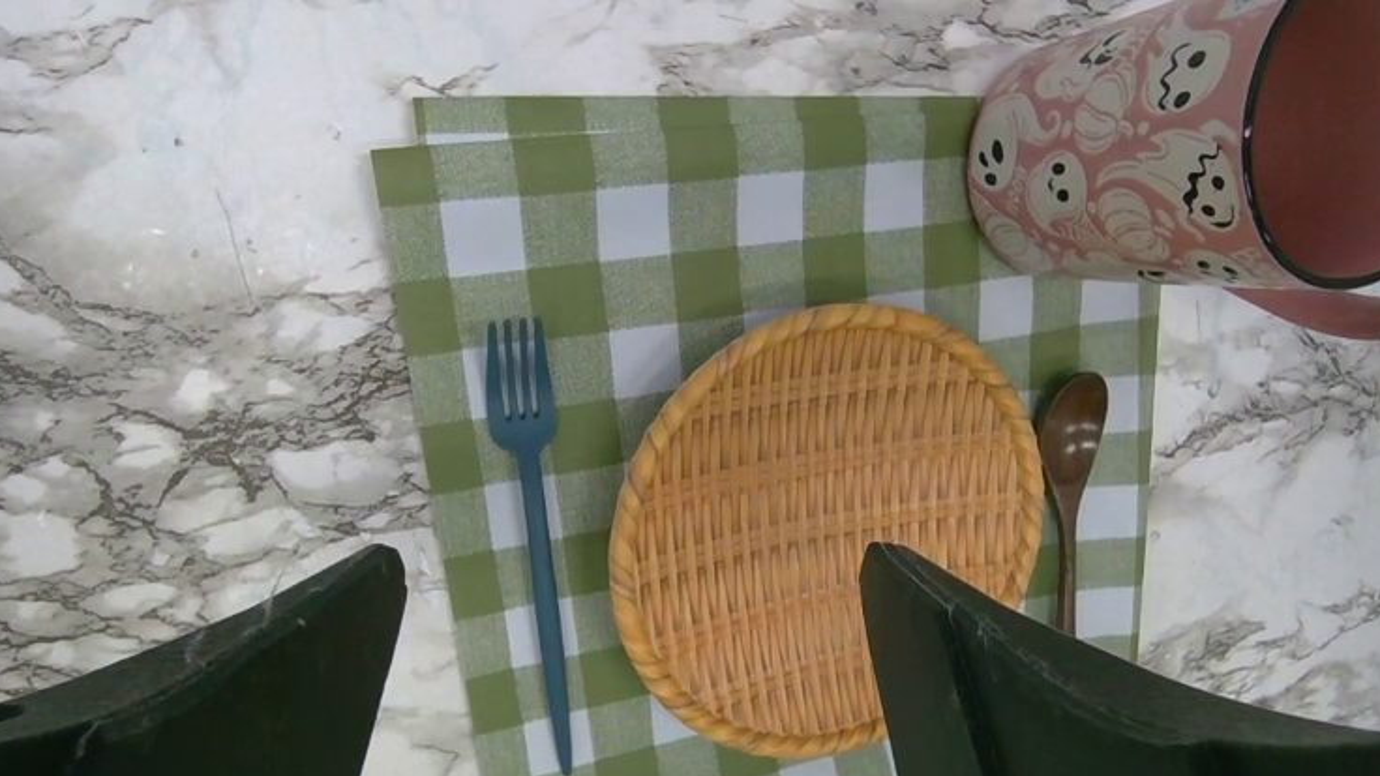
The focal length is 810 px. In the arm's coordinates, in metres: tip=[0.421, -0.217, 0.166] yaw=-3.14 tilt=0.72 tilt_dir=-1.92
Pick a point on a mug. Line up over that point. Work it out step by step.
Mug: pixel (1215, 145)
Where the gripper would land: (532, 436)
Gap right in the image ≈ 0.161 m
Gap up in the image ≈ 0.086 m
Image right, in the arm's axes = (cos(yaw), sin(yaw)) = (cos(-3.14), sin(-3.14)) = (-1.000, -0.002)
Image up, in the arm's axes = (-sin(yaw), cos(yaw)) = (0.002, -1.000)
Move = gap right × image right + gap up × image up = 0.161 × (-1.000, -0.002) + 0.086 × (0.002, -1.000) = (-0.161, -0.086) m
New position = tip + move = (0.421, -0.217) + (-0.161, -0.086) = (0.260, -0.303) m
Length of the move = √((-0.161)² + (-0.086)²) = 0.183 m
Lined up to begin with (within 0.02 m)? 0.183 ≥ 0.02, so no
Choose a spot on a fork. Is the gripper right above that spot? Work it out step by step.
Fork: pixel (520, 402)
Where the gripper would land: (532, 436)
Gap right in the image ≈ -0.003 m
Gap up in the image ≈ 0.012 m
Image right, in the arm's axes = (cos(yaw), sin(yaw)) = (cos(-3.14), sin(-3.14)) = (-1.000, -0.002)
Image up, in the arm's axes = (-sin(yaw), cos(yaw)) = (0.002, -1.000)
Move = gap right × image right + gap up × image up = -0.003 × (-1.000, -0.002) + 0.012 × (0.002, -1.000) = (0.003, -0.012) m
New position = tip + move = (0.421, -0.217) + (0.003, -0.012) = (0.424, -0.229) m
Length of the move = √(0.003² + (-0.012)²) = 0.012 m
Lined up (within 0.02 m)? 0.012 < 0.02, so yes
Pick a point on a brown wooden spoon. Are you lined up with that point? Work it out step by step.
Brown wooden spoon: pixel (1079, 403)
Where the gripper would land: (532, 436)
Gap right in the image ≈ 0.220 m
Gap up in the image ≈ 0.005 m
Image right, in the arm's axes = (cos(yaw), sin(yaw)) = (cos(-3.14), sin(-3.14)) = (-1.000, -0.002)
Image up, in the arm's axes = (-sin(yaw), cos(yaw)) = (0.002, -1.000)
Move = gap right × image right + gap up × image up = 0.220 × (-1.000, -0.002) + 0.005 × (0.002, -1.000) = (-0.220, -0.005) m
New position = tip + move = (0.421, -0.217) + (-0.220, -0.005) = (0.201, -0.222) m
Length of the move = √((-0.220)² + (-0.005)²) = 0.220 m
Lined up (within 0.02 m)? 0.220 ≥ 0.02, so no
